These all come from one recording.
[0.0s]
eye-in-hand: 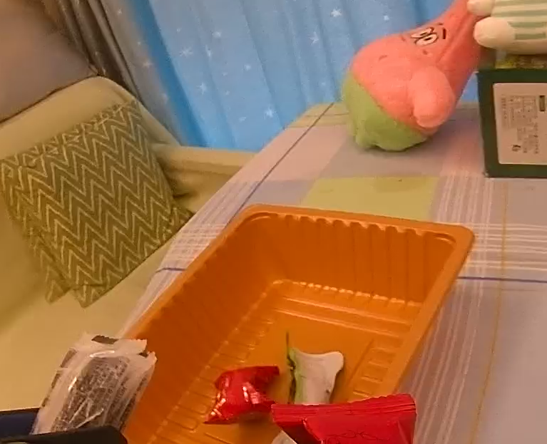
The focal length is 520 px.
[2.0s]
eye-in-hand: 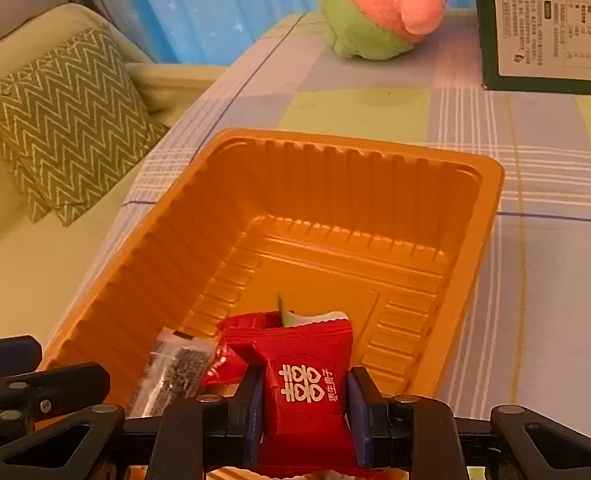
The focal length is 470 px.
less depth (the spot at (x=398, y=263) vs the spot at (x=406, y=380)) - The spot at (x=406, y=380)
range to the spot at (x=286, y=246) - 0.4 m
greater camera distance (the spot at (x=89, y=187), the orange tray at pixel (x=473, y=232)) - The spot at (x=89, y=187)
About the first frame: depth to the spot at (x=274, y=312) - 0.5 m
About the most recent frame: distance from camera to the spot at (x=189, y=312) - 0.3 m
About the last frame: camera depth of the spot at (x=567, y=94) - 0.4 m
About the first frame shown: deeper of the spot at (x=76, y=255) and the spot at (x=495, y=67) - The spot at (x=76, y=255)
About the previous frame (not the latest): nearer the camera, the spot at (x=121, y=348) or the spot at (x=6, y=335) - The spot at (x=121, y=348)
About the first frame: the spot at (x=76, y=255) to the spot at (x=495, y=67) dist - 1.0 m
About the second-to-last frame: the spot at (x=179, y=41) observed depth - 1.4 m
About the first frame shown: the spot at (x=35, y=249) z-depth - 1.2 m
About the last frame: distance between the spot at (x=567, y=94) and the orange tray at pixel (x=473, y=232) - 0.3 m
